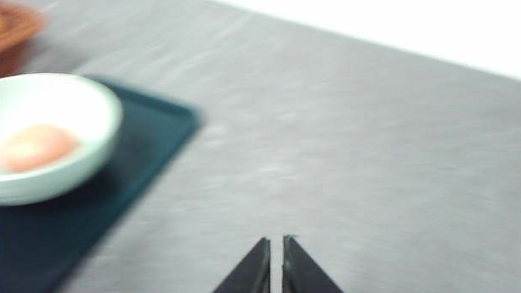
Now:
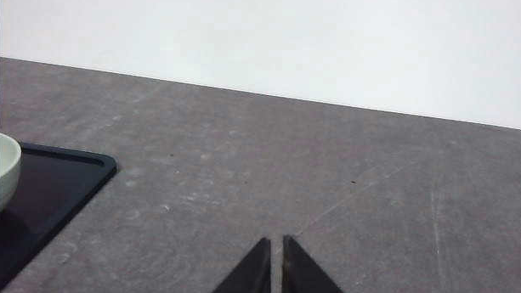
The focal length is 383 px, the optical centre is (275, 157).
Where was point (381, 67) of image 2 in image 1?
[505, 21]
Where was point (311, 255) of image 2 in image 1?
[386, 259]
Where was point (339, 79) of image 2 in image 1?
[450, 29]
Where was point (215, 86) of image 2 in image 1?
[305, 20]
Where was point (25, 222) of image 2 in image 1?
[116, 178]
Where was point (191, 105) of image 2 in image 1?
[278, 45]
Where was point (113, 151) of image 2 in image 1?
[199, 99]
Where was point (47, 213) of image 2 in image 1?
[135, 170]
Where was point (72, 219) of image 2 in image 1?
[158, 179]
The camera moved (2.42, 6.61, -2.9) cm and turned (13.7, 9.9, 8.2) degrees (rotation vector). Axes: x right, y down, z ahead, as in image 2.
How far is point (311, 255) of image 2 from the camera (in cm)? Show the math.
In image 1: (386, 259)
Lens distortion: small
Corrected for the turn = (386, 259) rotated by (-13.7, -9.9, -8.2) degrees = (345, 345)
Shift in y = 345 - 255 = 90 px
Pixels from centre = 345 - 157 = 188 px
Depth = (focal length × move down - pixels from centre × move ahead) / shift = (383 × 6.61 - 188 × (-2.9)) / 90 = (2531.63 - (-545.2)) / 90 = 3076.83 / 90 = 34.2 cm
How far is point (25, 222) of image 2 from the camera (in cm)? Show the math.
In image 1: (116, 178)
Lens distortion: small
Corrected for the turn = (116, 178) rotated by (-13.7, -9.9, -8.2) degrees = (33, 311)
Shift in y = 311 - 222 = 89 px
Pixels from centre = 311 - 157 = 154 px
Depth = (focal length × move down - pixels from centre × move ahead) / shift = (383 × 6.61 - 154 × (-2.9)) / 89 = (2531.63 - (-446.6)) / 89 = 2978.23 / 89 = 33.5 cm
